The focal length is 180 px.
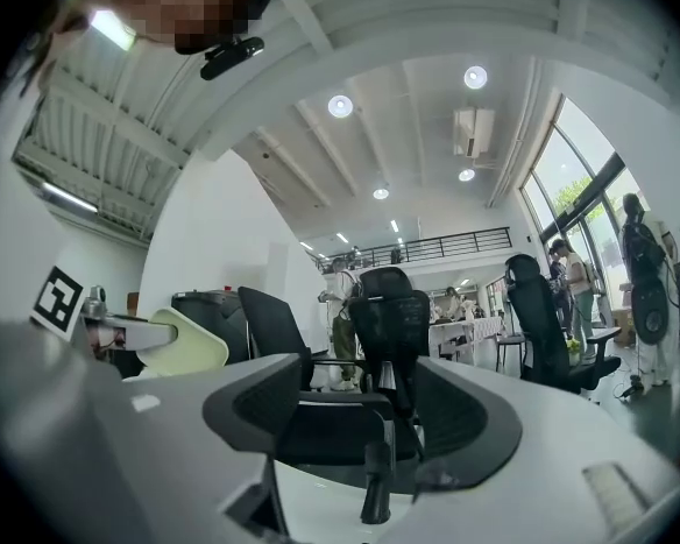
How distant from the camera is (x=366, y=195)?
6.497 m

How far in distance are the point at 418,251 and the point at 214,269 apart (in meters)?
5.631

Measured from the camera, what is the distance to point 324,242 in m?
7.404

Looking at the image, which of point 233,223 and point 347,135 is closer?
point 233,223

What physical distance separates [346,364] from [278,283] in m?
1.537

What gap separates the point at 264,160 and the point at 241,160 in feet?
10.165

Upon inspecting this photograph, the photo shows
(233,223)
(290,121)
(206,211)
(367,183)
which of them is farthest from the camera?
(367,183)

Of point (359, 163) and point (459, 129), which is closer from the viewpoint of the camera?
point (459, 129)

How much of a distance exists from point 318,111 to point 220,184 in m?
3.674

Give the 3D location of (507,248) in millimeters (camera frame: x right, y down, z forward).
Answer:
(5254, -730, 4124)

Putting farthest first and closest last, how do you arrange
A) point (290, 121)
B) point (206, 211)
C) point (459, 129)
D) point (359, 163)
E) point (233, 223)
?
point (359, 163), point (290, 121), point (459, 129), point (233, 223), point (206, 211)

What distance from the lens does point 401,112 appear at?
3.392m

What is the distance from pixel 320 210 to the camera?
24.064 ft

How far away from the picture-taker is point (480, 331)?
5.479 ft

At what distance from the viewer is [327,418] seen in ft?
1.893

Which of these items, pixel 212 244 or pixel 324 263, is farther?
pixel 324 263

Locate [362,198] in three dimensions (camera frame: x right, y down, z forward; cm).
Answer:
(86.8, -290.5, 656.7)

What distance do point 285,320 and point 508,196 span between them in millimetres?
6884

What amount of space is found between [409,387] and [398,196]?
6.538m

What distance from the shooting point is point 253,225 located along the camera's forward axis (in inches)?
112.03

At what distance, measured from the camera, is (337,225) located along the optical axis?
7.042 m

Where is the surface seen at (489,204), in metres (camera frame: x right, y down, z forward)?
(5.128, -2.354, 4.594)

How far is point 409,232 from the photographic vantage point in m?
5.946
